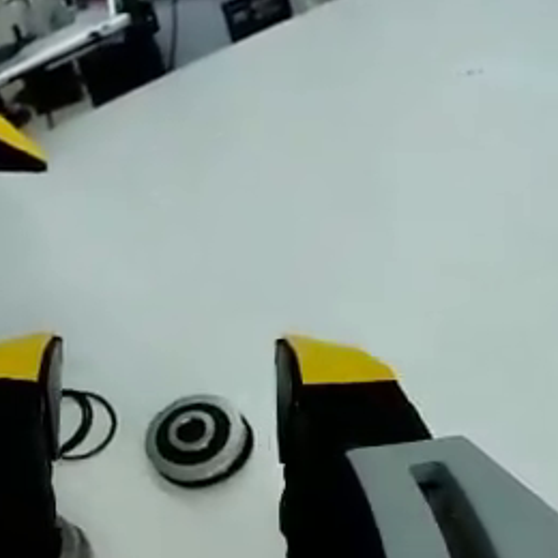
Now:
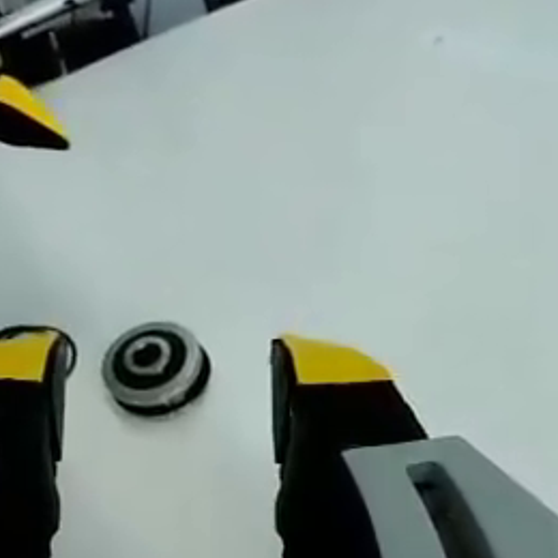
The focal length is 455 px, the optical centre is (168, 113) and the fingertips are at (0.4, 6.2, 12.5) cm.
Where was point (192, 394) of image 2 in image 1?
[235, 466]
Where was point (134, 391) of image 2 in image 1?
[178, 466]
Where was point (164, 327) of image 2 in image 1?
[206, 400]
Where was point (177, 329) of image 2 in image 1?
[219, 401]
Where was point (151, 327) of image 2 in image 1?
[193, 400]
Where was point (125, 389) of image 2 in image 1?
[169, 463]
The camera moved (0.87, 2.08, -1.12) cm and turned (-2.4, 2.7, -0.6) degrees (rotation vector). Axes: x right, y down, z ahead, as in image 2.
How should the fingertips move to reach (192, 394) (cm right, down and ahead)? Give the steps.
Same point in image 1: (235, 466)
Lens distortion: too large to triangulate
Depth ≈ 15.2 cm
Right of the camera ≈ 0.9 cm
Down from the camera ≈ 10.8 cm
From the fingertips = (right, down, depth) - fingertips = (0.9, 10.8, 15.2) - (0.4, 6.2, 12.5) = (0.5, 4.6, 2.7) cm
Between the fingers? no
